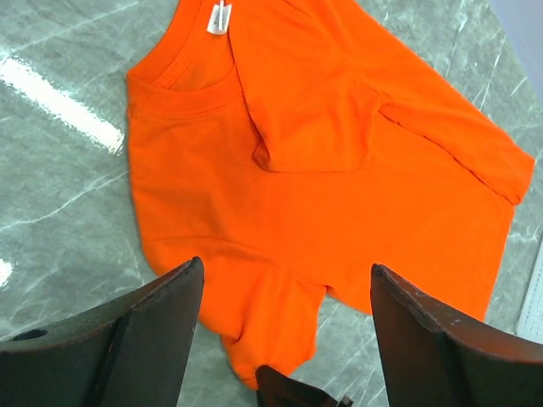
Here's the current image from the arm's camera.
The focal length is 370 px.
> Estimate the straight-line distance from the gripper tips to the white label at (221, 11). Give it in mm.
Looks like 267 mm.
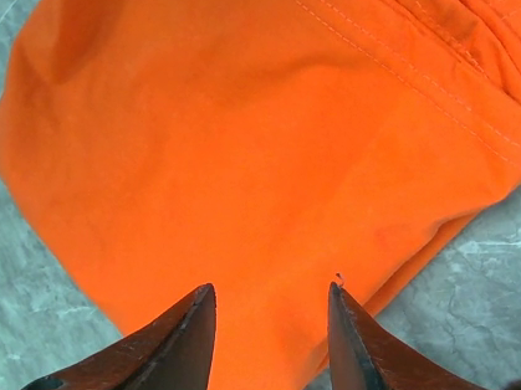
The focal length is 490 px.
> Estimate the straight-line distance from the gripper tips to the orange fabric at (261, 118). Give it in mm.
Looks like 87 mm.
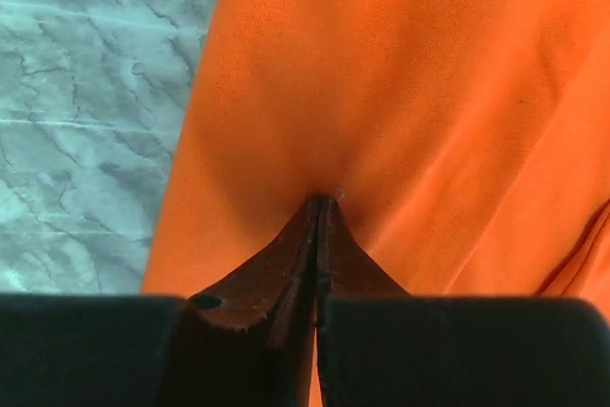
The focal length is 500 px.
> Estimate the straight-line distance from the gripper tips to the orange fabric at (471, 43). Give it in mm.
Looks like 64 mm.
